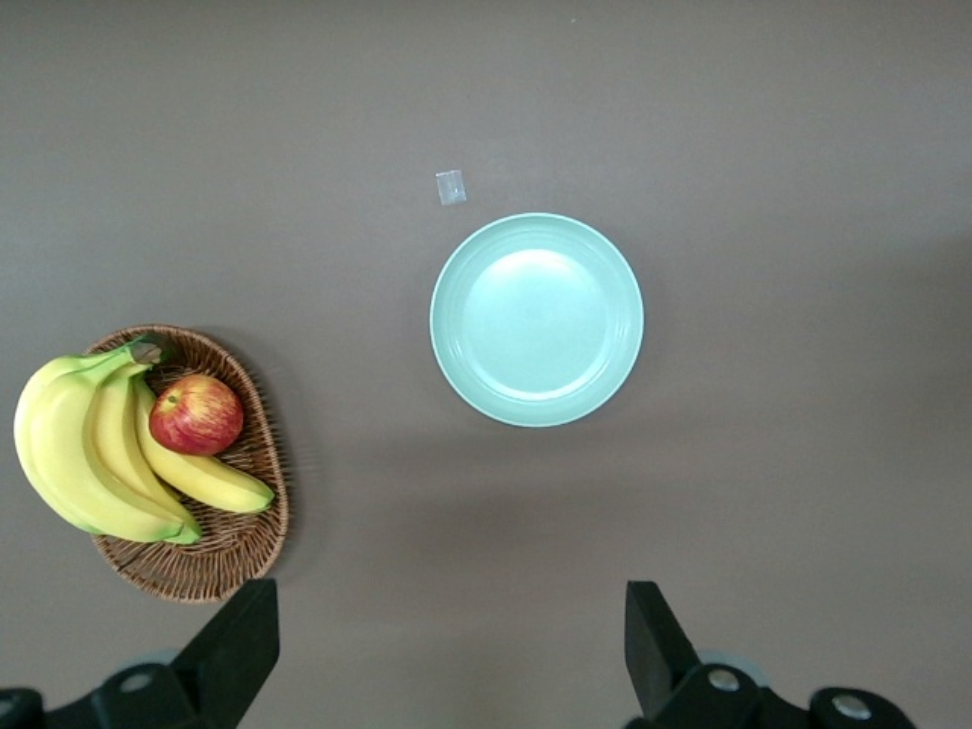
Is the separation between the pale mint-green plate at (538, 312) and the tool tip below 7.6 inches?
No

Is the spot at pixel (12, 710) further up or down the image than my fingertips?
Down

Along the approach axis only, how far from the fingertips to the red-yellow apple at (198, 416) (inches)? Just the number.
14.3

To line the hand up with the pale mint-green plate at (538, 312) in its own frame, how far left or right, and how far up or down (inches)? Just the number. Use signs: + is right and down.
2.2, -3.3

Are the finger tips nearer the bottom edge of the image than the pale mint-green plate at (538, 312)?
Yes

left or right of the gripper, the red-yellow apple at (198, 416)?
left

